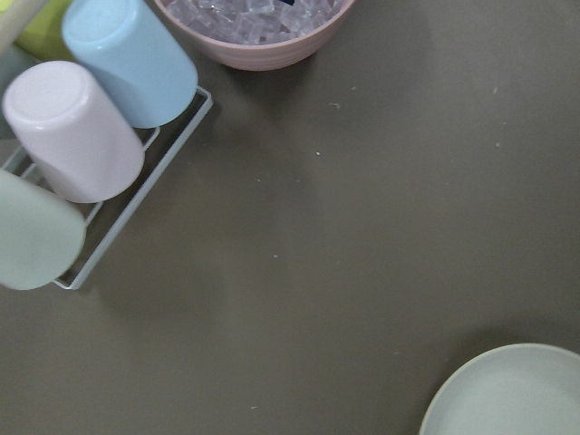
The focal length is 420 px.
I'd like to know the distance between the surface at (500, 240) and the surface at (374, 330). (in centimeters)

15.1 centimeters.

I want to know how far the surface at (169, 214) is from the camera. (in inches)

16.2 inches.

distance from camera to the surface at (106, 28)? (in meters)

0.275 meters.

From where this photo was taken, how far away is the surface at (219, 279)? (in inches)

15.7 inches.

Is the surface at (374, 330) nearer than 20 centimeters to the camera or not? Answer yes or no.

No.

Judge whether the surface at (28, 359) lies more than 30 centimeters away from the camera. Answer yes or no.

Yes.

